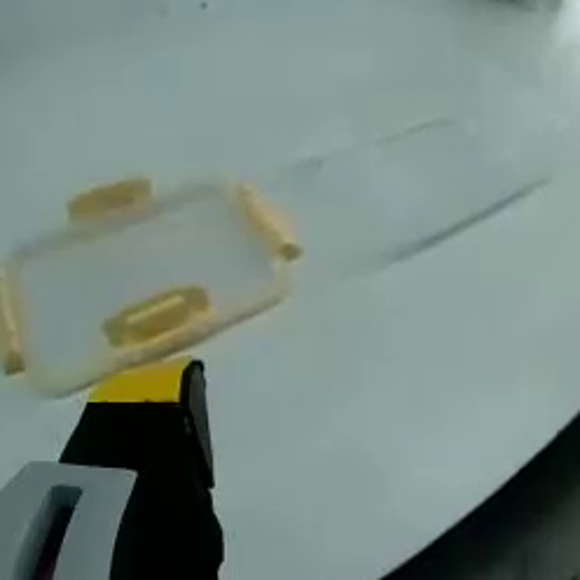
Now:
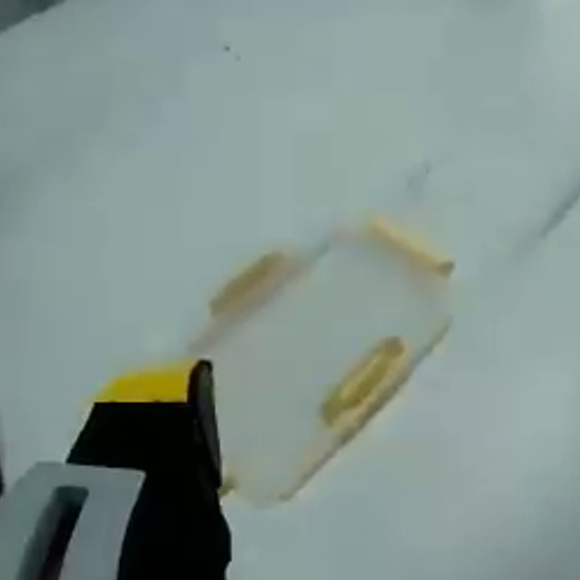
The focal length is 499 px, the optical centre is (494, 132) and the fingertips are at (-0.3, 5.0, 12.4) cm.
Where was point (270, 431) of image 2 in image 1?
[67, 334]
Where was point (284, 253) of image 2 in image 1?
[152, 186]
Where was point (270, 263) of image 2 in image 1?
[137, 189]
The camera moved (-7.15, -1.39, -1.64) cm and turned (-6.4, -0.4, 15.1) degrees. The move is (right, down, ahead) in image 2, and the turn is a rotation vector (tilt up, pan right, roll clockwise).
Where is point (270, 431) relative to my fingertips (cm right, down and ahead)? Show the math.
Match in image 1: (67, 334)
Lens distortion: too large to triangulate
Estimated depth: about 20.7 cm
Right of the camera: about -11.7 cm
Down from the camera: about 15.7 cm
Offset = (right, down, depth) - fingertips = (-11.7, 15.7, 20.7) - (-0.3, 5.0, 12.4) = (-11.4, 10.7, 8.3) cm
Would the fingertips close on that exact spot? no
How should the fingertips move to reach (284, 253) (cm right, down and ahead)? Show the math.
Match in image 1: (152, 186)
Lens distortion: too large to triangulate
Estimated depth: about 27.8 cm
Right of the camera: about -12.8 cm
Down from the camera: about 7.4 cm
Offset = (right, down, depth) - fingertips = (-12.8, 7.4, 27.8) - (-0.3, 5.0, 12.4) = (-12.5, 2.4, 15.4) cm
Would the fingertips close on that exact spot? no
